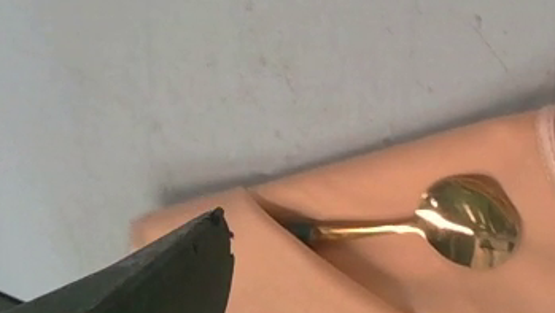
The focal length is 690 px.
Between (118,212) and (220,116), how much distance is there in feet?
0.352

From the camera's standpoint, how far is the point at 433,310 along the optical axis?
291 mm

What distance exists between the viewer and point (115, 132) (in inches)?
16.43

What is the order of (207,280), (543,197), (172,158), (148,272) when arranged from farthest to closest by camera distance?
(172,158) > (543,197) > (207,280) > (148,272)

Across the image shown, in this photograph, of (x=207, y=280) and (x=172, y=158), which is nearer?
(x=207, y=280)

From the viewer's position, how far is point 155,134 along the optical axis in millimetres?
397

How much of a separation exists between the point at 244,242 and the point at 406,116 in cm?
10.3

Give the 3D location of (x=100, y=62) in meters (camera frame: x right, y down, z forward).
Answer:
(-0.095, -0.052, 0.411)

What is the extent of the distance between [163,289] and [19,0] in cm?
36.9

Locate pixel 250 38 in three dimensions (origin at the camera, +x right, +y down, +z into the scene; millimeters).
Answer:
(-12, -57, 340)

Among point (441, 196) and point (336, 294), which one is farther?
point (336, 294)

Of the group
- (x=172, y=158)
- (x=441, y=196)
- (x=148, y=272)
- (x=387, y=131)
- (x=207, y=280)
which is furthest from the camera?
(x=172, y=158)

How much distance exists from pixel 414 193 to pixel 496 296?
55 millimetres

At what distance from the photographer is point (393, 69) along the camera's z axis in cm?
29.3

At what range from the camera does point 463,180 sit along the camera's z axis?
0.269 metres

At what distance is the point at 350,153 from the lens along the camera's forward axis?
1.043ft

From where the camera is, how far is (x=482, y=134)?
0.258 meters

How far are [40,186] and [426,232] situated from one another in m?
0.281

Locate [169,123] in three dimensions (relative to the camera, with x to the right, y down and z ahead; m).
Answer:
(-0.055, -0.018, 0.388)

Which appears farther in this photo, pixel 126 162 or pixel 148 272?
pixel 126 162

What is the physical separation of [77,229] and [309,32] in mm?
223

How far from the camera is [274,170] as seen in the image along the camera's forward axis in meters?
0.349

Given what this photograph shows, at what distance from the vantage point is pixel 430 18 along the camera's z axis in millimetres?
277
